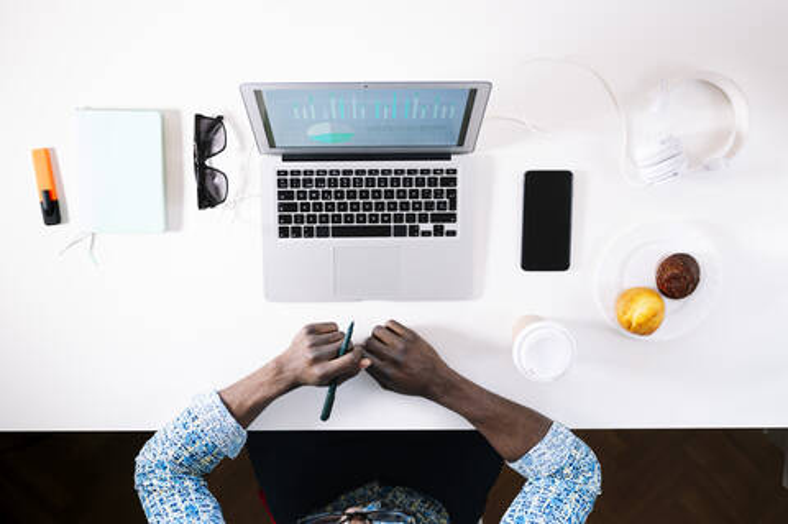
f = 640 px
Q: How much is the width of the white notebook at (120,171)? (Unit: centimeters) Answer in JSON.
A: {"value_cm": 12.7}
Q: Is the laptop at (366,188) small enough across to fit a 40 centimeters opening? Answer in JSON.
A: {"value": true}
Q: Which would need a longer box to fit in, the laptop keyboard at (366,202) or the white notebook at (120,171)? Answer in JSON.
A: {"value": "laptop keyboard"}
Q: What's the distance to the laptop at (366,188) from the camera position? (Unit: centimeters) Answer in JSON.
A: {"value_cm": 97.7}
Q: I'm about to grab the white headphones at (672,147). How wide is it? (Unit: centimeters) Answer in JSON.
A: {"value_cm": 19.4}
